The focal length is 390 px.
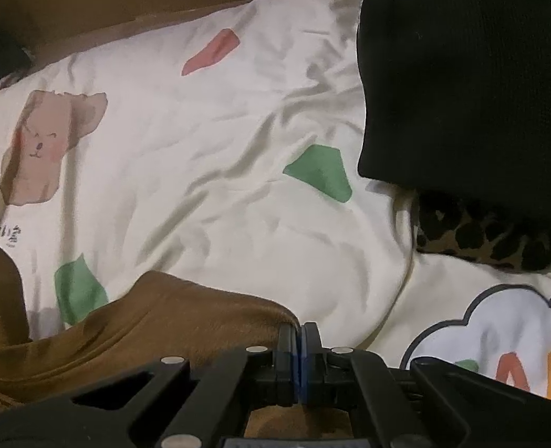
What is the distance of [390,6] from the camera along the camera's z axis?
223mm

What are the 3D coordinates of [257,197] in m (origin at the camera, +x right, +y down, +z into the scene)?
(-0.013, -0.019, 0.286)

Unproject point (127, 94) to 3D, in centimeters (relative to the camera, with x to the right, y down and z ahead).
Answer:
(-17.3, -15.0, 41.5)

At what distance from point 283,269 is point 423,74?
0.492ft

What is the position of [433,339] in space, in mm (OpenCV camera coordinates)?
(90, 66, 206)

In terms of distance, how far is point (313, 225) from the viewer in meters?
0.261

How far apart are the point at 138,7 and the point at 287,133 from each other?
1.544 feet

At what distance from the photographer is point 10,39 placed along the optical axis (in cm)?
67.7

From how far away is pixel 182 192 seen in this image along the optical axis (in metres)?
0.308

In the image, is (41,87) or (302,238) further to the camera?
(41,87)

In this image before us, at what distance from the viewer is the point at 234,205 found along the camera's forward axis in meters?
0.289

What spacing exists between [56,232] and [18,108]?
1.049 feet

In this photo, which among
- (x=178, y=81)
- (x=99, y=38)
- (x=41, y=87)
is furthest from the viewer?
(x=99, y=38)

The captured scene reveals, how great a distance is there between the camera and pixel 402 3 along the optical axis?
0.221m

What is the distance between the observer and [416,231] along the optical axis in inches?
9.23

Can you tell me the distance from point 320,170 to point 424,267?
4.08 inches

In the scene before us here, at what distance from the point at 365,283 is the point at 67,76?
0.515 m

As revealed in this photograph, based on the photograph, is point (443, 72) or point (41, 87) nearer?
point (443, 72)

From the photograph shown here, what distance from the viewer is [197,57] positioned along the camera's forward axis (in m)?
0.415

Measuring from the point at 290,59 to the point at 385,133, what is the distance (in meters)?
0.179

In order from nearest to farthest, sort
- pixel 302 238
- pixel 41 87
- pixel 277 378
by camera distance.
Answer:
1. pixel 277 378
2. pixel 302 238
3. pixel 41 87

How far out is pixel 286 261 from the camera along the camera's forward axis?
25.4 cm

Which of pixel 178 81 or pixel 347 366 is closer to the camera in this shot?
pixel 347 366
